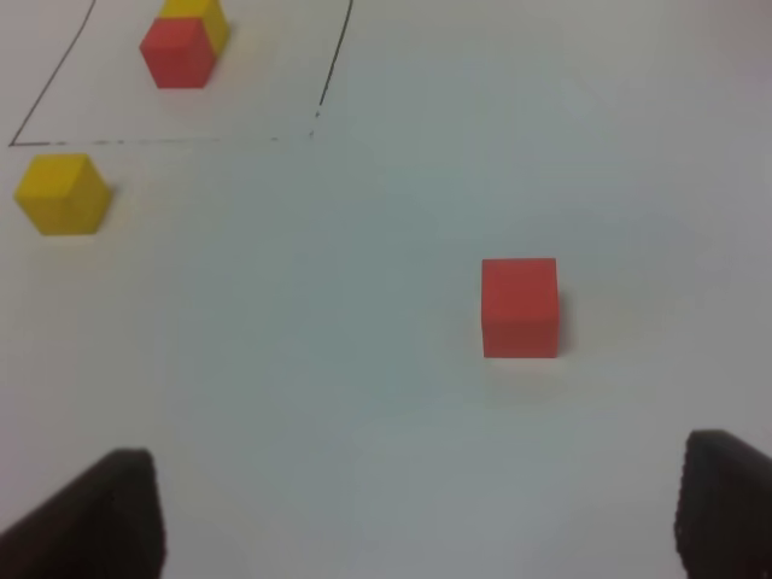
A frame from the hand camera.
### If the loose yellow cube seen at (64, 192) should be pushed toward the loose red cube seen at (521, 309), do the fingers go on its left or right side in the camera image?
left

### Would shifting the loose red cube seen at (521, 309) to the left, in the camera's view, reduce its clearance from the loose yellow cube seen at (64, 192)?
yes

